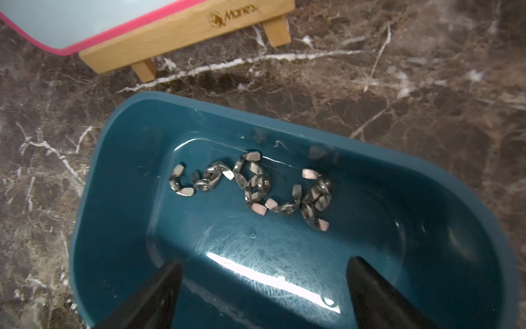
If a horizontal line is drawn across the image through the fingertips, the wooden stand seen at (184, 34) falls above it.
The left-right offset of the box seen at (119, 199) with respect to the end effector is 12.7 cm to the left.
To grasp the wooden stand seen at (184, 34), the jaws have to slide left.
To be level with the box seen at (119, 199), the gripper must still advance 6.9 cm.
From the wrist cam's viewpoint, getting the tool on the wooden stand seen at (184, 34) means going up.
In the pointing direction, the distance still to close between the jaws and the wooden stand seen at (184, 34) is 10.8 cm.
